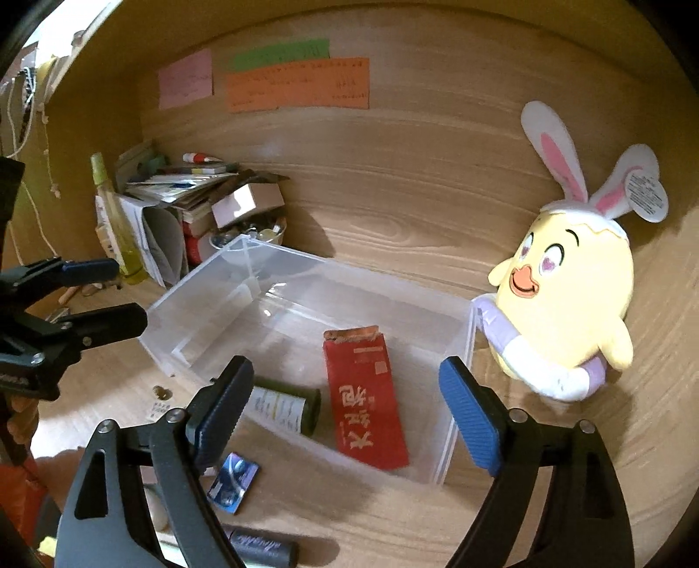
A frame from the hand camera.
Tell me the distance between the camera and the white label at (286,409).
~17.1 centimetres.
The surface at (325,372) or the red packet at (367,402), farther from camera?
The surface at (325,372).
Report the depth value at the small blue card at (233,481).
~15.6 centimetres.
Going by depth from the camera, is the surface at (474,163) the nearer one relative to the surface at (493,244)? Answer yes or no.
Yes.
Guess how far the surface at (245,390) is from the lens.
~9.7 centimetres.
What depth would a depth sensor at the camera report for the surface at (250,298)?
~31.5 centimetres.
